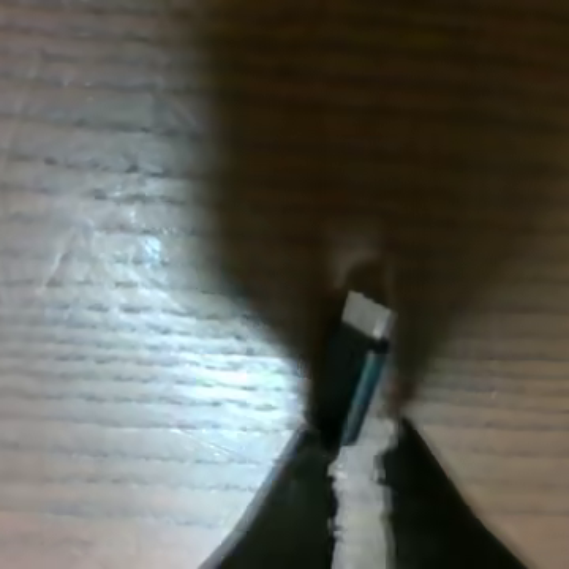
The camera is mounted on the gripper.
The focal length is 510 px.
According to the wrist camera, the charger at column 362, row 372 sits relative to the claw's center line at 0.019m up.
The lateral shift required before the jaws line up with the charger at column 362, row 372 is 0.004m right.
